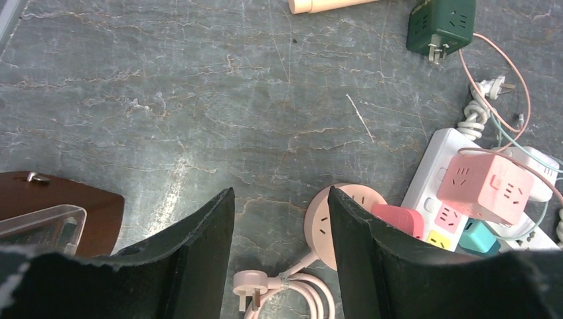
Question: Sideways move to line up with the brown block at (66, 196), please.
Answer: 7 inches left

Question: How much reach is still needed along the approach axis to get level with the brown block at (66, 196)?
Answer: 2 inches

